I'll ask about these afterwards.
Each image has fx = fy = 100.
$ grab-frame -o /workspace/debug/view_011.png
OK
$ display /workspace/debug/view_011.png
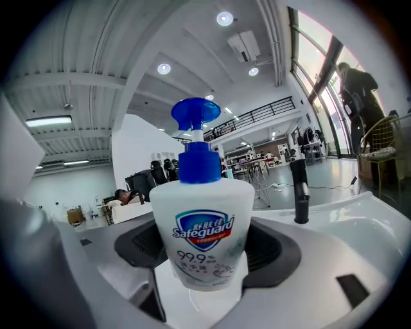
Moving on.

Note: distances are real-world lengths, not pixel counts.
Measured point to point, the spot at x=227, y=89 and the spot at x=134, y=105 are 6.20 metres apart.
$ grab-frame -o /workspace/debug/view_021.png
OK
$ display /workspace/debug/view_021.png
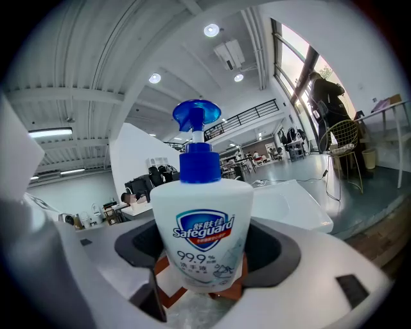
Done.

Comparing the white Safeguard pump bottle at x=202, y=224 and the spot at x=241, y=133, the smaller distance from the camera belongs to the white Safeguard pump bottle at x=202, y=224.
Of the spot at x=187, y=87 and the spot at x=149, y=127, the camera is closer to the spot at x=187, y=87.
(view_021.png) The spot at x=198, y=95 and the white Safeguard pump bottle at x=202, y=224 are 7.91 metres apart.
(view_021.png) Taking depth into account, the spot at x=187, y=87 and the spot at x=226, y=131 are 3.90 metres apart.
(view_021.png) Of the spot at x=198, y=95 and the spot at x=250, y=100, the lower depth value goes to the spot at x=250, y=100.
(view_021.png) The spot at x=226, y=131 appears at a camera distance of 6.49 metres.
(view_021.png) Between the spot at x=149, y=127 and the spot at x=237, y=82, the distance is 7.35 metres.
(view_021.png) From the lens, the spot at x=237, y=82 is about 4.81 metres away.
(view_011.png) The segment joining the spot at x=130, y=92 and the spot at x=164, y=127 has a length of 7.38 metres.
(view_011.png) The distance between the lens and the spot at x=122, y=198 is 1.13 metres.
